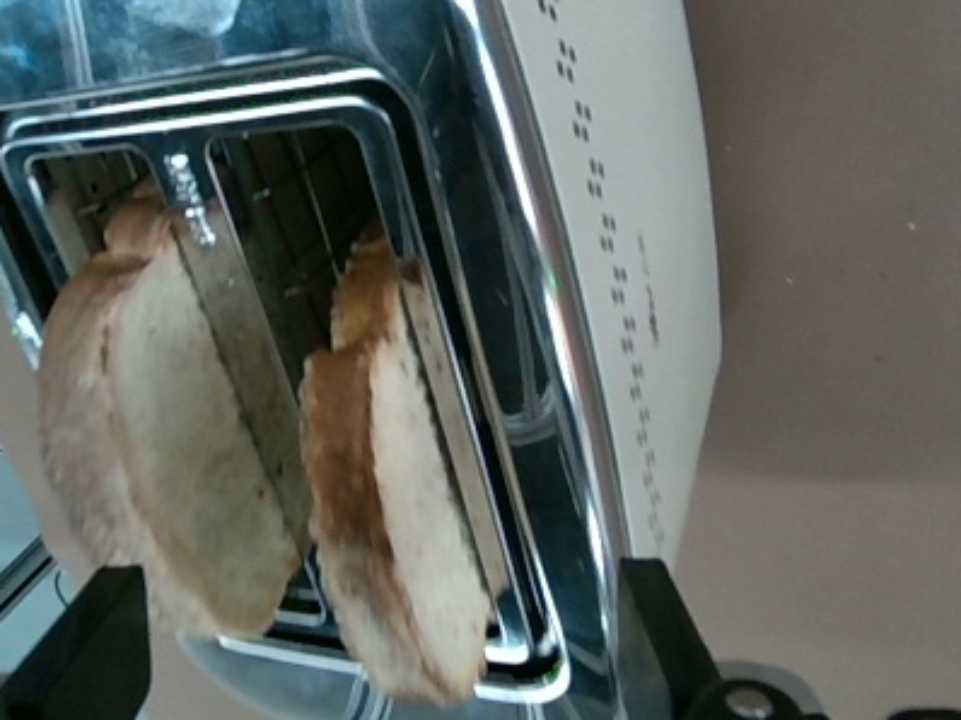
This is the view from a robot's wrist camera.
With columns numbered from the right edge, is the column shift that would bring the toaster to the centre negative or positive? Negative
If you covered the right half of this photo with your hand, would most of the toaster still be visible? Yes
